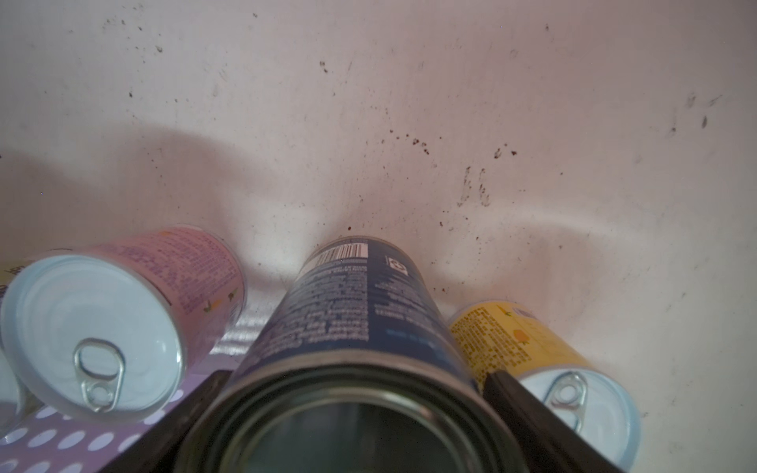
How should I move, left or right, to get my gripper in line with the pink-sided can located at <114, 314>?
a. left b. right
a
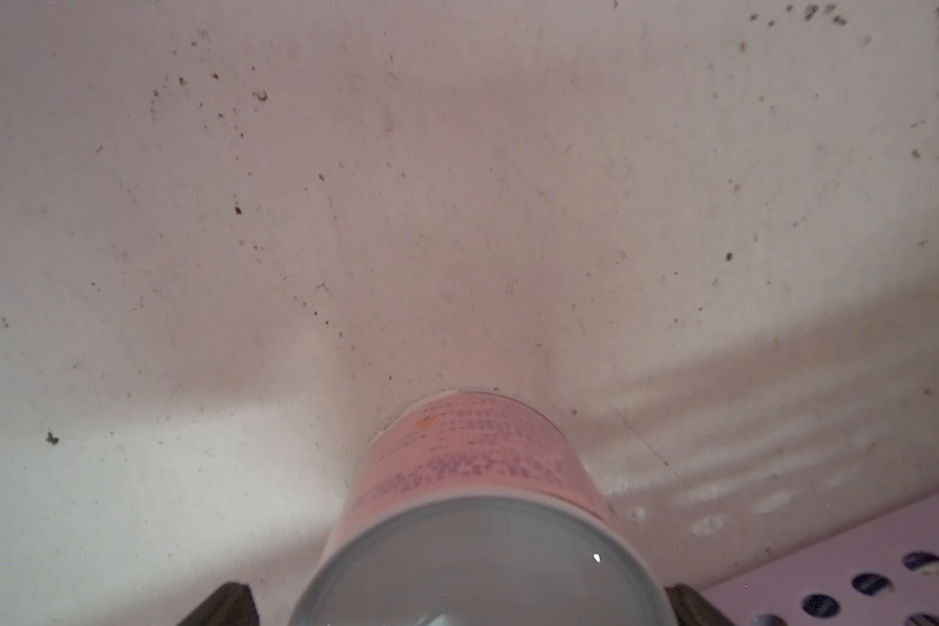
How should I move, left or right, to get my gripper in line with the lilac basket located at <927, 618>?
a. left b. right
b
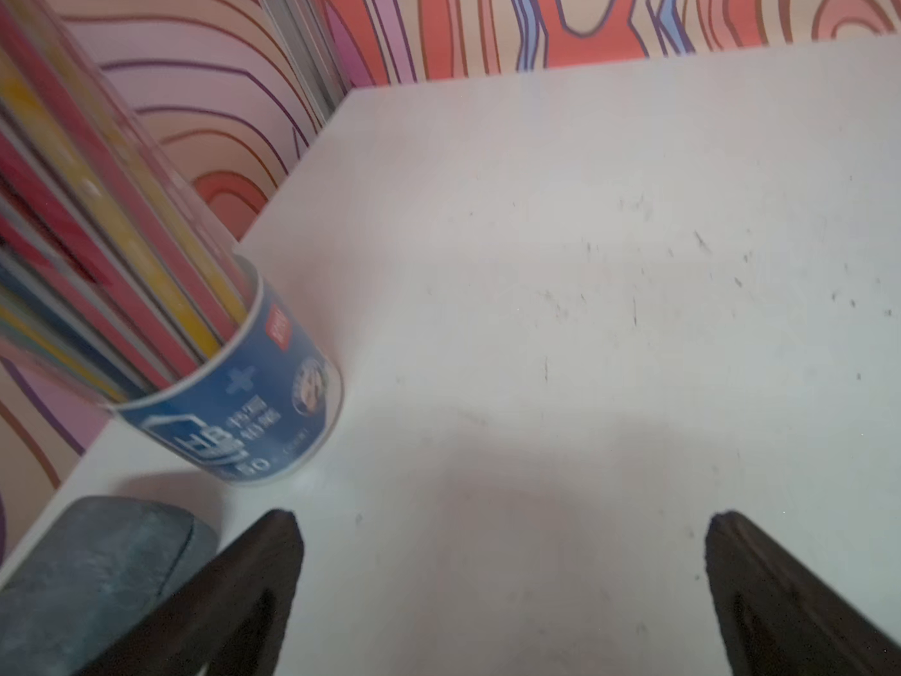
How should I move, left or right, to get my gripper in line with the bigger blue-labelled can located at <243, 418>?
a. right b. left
b
